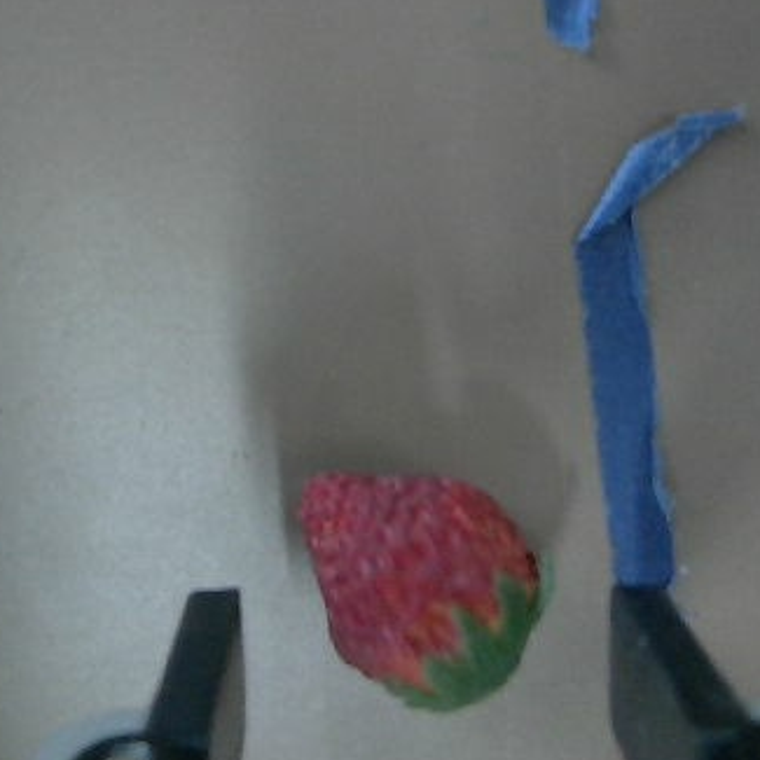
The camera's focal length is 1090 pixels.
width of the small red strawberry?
~3.0 cm
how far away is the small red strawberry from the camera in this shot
~15.0 cm
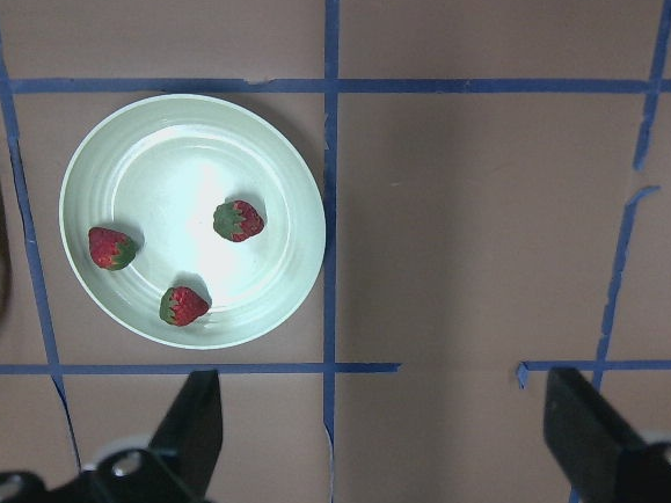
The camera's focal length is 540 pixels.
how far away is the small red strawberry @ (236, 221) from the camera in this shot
~40.0 cm
